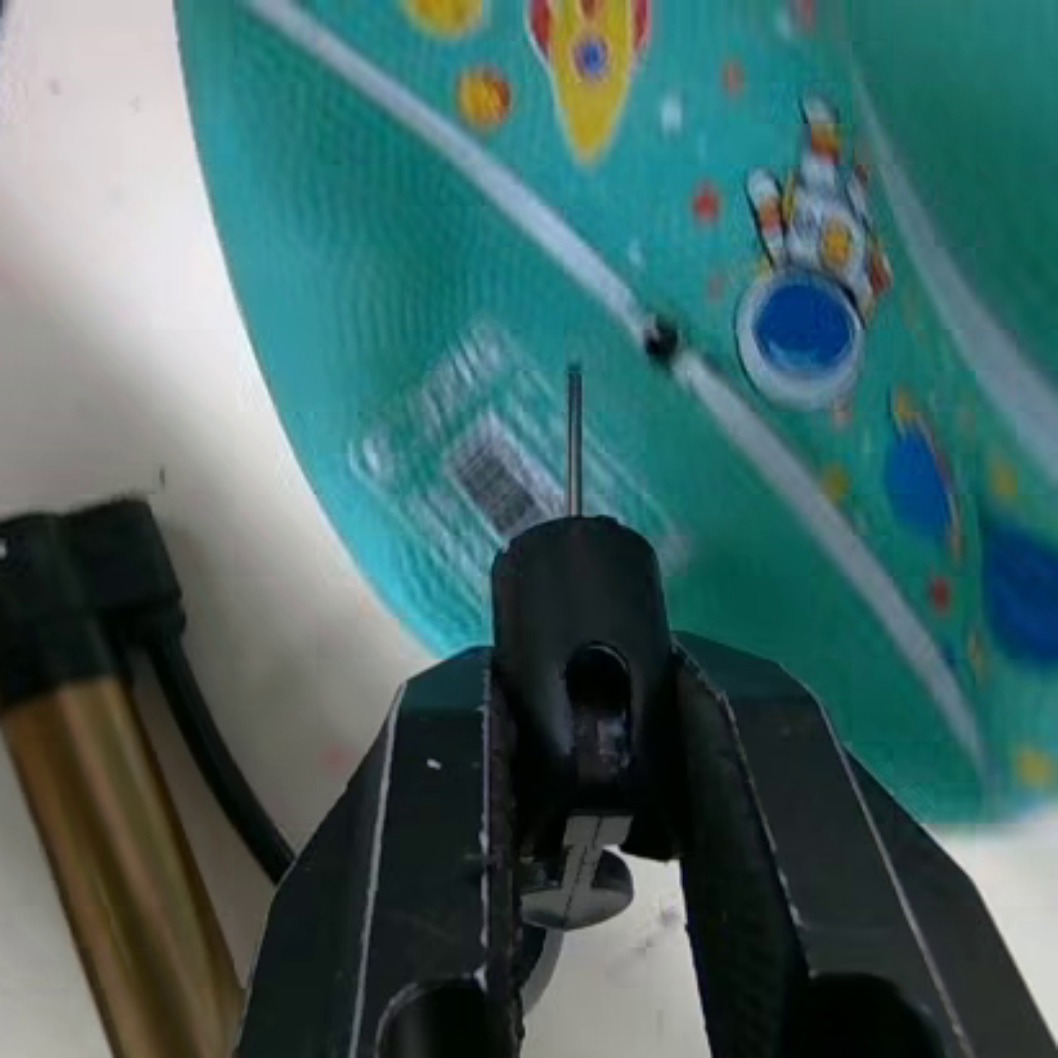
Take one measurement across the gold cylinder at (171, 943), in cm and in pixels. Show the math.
Physical size ≈ 2.8 cm
Edge pixels: (87, 973), (218, 927)
Apparent size = √((218 − 87)² + (973 − 927)²) = 139 px
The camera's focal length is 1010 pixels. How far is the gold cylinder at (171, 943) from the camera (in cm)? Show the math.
Distance from the camera = focal length × physical size / apparent size = 1010 × 2.8 / 139 = 20.3 cm
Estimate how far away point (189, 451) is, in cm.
24.6
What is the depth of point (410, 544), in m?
0.171
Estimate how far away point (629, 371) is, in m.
0.160
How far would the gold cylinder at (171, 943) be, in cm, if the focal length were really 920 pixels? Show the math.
Distance from the camera = focal length × physical size / apparent size = 920 × 2.8 / 139 = 18.5 cm
